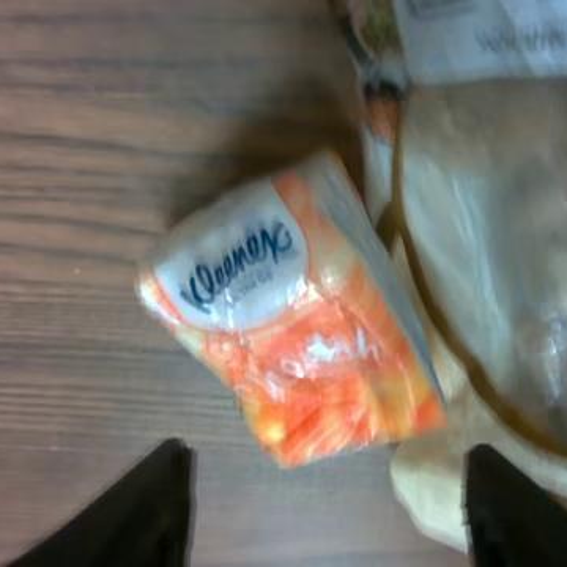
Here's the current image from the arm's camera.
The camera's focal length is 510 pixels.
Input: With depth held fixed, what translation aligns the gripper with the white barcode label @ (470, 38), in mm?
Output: 21 mm right, 73 mm up.
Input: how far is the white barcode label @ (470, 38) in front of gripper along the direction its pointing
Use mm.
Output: 21 mm.
